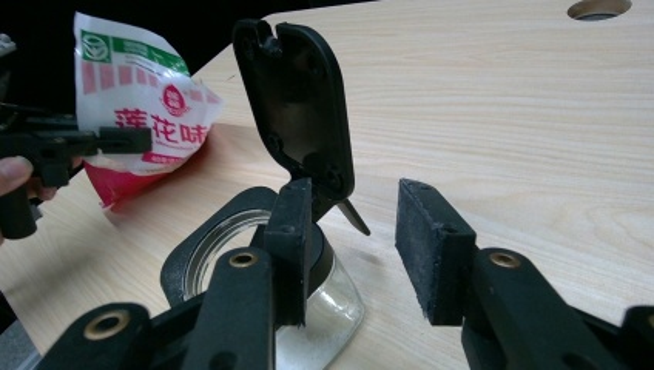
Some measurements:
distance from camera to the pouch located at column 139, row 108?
0.285m
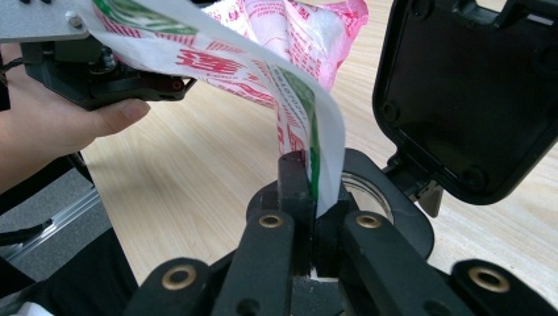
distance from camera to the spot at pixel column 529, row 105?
0.085m
